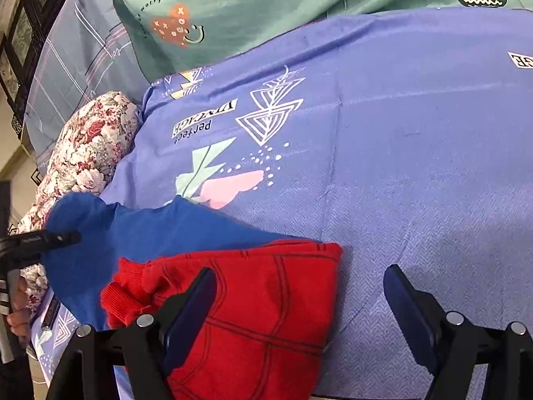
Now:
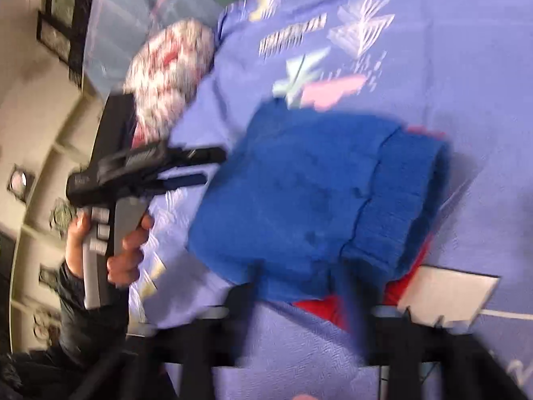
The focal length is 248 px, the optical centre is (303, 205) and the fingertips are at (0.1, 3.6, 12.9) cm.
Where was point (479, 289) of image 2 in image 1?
out of view
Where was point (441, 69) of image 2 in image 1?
[346, 159]
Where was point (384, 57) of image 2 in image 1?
[286, 149]
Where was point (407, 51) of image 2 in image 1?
[311, 140]
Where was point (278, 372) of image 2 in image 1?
out of view
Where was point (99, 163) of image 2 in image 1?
out of view
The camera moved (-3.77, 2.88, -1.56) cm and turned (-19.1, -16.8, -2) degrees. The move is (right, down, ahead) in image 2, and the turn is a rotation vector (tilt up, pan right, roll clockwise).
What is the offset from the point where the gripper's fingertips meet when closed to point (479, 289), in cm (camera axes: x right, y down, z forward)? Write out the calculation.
Match in image 1: out of view, so can't triangulate
Depth ≈ 12.0 cm
Right of the camera ≈ 11.1 cm
Down from the camera ≈ 5.3 cm
From the fingertips = (right, down, depth) - fingertips = (11.1, 5.3, 12.0) - (0.1, 3.6, 12.9) = (11.0, 1.7, -0.9) cm
Between the fingers? no
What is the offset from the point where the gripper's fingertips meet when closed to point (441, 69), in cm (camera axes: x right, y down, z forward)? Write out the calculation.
Match in image 1: (346, 159)
Lens distortion: too large to triangulate
Depth ≈ 19.7 cm
Right of the camera ≈ 14.2 cm
Down from the camera ≈ -13.9 cm
From the fingertips = (right, down, depth) - fingertips = (14.2, -13.9, 19.7) - (0.1, 3.6, 12.9) = (14.1, -17.5, 6.8) cm
Between the fingers? no
